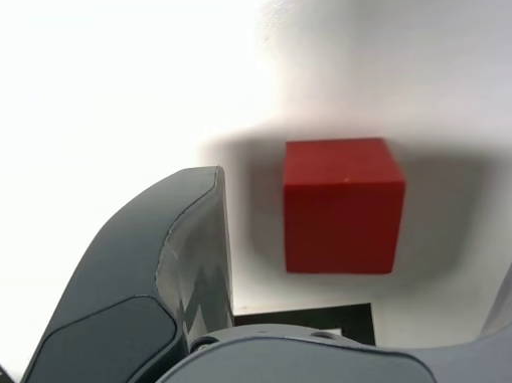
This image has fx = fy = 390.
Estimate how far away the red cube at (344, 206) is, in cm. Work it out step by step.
True size: about 3.9 cm
Edge pixels: (284, 206), (402, 206)
Size in the image = 402 - 284 = 118 px
Depth = focal length * true size / size in the image = 390 * 3.9 / 118 = 12.9 cm
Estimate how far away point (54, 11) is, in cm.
15.4
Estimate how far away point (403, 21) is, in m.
0.138
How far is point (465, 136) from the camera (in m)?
0.155
